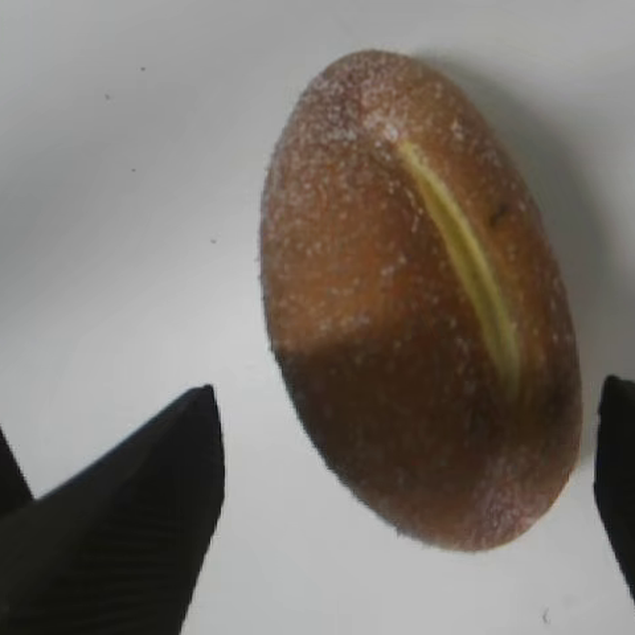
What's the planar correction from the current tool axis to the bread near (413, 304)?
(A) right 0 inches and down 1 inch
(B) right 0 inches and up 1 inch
(B)
